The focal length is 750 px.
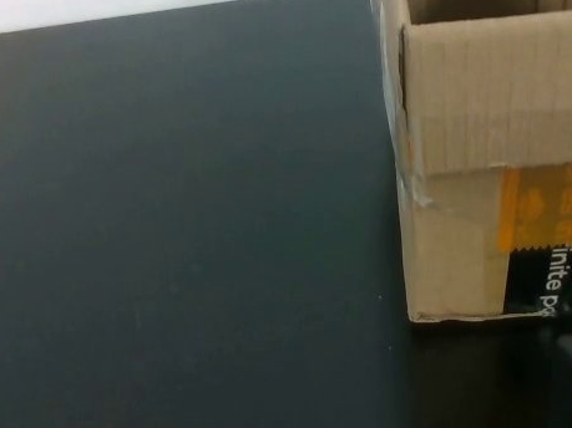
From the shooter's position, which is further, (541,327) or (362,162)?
(362,162)

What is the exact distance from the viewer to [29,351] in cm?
33.3

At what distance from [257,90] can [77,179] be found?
0.410ft

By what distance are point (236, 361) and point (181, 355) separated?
0.080ft

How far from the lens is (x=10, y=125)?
484mm

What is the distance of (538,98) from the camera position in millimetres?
226

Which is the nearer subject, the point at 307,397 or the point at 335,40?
the point at 307,397

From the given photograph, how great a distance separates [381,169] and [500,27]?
192 millimetres

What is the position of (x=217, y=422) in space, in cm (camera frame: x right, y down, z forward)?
(-2.6, 8.0, 29.1)

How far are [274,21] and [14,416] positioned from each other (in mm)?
343

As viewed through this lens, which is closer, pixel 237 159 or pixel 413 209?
pixel 413 209

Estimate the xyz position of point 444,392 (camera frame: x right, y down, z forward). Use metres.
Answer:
(0.061, 0.069, 0.287)

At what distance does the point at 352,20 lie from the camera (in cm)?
53.8

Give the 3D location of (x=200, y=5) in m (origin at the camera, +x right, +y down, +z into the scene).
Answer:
(-0.065, -0.160, 0.590)

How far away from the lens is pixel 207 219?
387 millimetres

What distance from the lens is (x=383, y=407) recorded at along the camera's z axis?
0.937 feet

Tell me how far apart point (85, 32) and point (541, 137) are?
1.389ft

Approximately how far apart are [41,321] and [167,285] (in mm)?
57

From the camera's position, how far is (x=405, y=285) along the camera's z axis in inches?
12.93

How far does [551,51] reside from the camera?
0.706 ft

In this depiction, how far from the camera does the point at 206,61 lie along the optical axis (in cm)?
51.8
